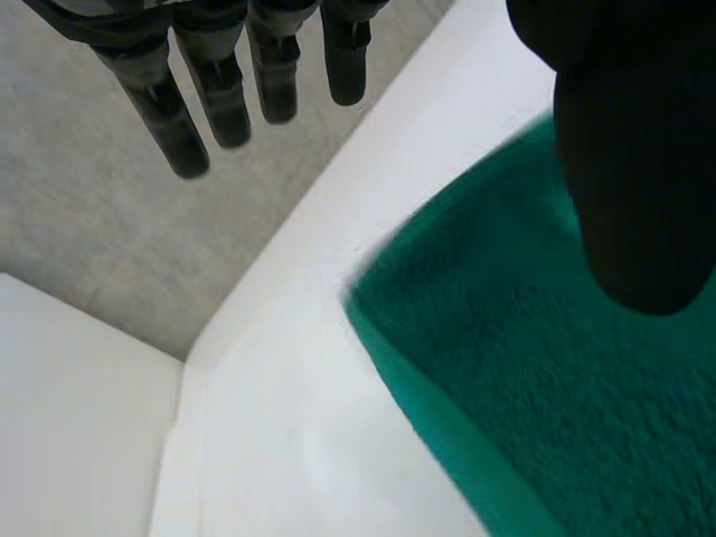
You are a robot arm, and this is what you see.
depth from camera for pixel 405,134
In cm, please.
About 40.1 centimeters

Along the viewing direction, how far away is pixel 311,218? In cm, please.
About 48.7 centimeters

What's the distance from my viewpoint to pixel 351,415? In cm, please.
About 22.4 centimeters

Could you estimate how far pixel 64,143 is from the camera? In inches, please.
About 19.2 inches

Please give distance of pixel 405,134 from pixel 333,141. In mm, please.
About 188 millimeters

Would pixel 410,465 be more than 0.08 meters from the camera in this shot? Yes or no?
Yes

